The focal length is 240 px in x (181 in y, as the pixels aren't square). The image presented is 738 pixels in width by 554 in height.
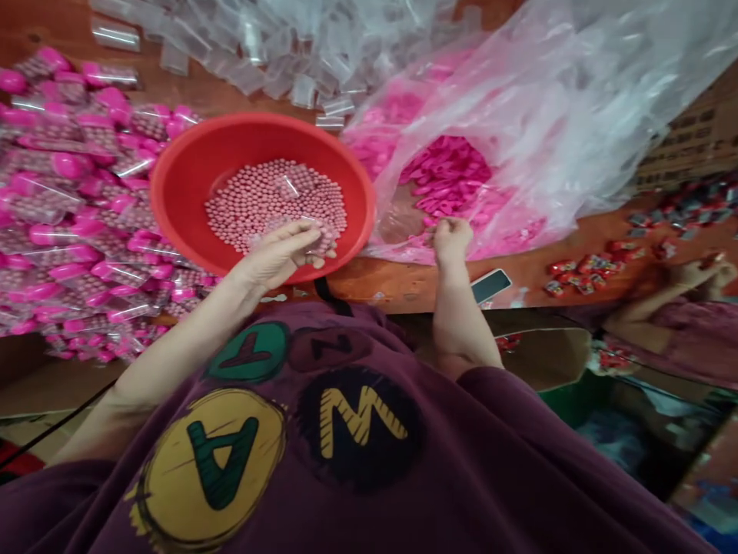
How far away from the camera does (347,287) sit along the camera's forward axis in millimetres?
563

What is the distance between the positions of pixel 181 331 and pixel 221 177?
0.340m

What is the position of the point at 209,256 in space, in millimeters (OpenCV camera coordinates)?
(-257, -44, 364)

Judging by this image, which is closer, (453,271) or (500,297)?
(453,271)

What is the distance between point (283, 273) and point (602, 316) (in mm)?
1177

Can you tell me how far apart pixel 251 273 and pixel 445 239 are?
328mm

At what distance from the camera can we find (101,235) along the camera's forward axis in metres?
0.318

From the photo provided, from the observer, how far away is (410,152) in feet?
1.094

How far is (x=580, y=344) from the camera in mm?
971

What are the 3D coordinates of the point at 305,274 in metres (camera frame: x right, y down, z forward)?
(-0.113, -0.005, 0.420)

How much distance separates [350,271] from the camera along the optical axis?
0.552 metres

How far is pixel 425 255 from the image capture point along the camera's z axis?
56.2 centimetres

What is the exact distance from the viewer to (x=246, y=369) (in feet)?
0.634

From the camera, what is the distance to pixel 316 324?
30.8 cm

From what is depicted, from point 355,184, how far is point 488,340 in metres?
0.383

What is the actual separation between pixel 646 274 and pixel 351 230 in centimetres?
107.7

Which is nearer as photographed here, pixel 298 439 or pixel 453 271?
pixel 298 439

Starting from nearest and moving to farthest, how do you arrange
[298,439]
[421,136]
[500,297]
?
1. [298,439]
2. [421,136]
3. [500,297]

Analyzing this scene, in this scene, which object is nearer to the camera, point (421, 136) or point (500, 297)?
point (421, 136)

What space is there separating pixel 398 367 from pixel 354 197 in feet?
1.216

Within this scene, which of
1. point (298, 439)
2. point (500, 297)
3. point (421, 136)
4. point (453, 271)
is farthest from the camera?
point (500, 297)

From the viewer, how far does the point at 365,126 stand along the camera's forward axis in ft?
1.374

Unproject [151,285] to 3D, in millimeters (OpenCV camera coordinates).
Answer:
(-418, 21, 424)
